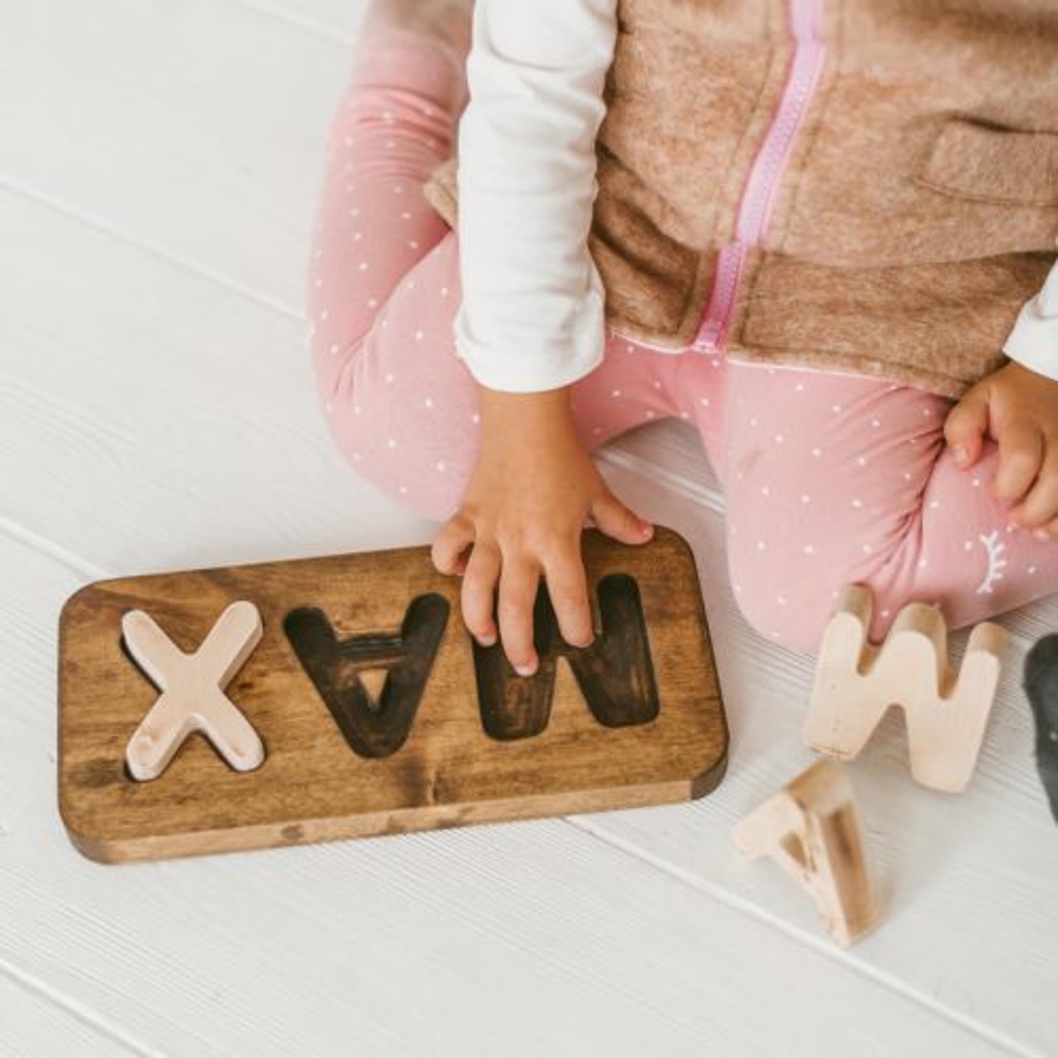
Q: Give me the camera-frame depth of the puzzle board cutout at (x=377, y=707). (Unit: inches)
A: Close to 40.7 inches.
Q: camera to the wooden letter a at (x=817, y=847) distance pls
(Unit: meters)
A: I'd say 0.949 meters.
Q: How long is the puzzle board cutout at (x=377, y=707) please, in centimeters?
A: Looks like 26.0 centimeters.
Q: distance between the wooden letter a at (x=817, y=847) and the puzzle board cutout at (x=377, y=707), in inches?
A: I'd say 7.5 inches.
